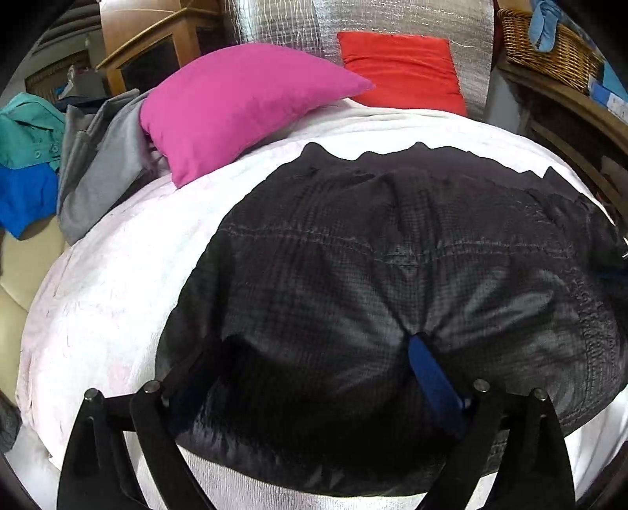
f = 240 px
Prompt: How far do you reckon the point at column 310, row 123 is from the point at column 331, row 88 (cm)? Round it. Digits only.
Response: 9

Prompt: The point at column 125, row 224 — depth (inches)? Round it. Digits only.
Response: 12

